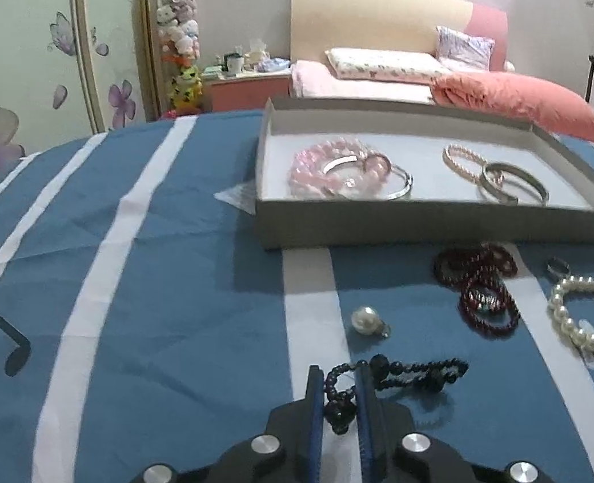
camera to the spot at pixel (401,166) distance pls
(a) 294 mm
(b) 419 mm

a

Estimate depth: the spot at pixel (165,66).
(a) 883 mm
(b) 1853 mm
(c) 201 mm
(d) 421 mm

b

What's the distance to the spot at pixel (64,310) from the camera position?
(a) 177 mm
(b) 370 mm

a

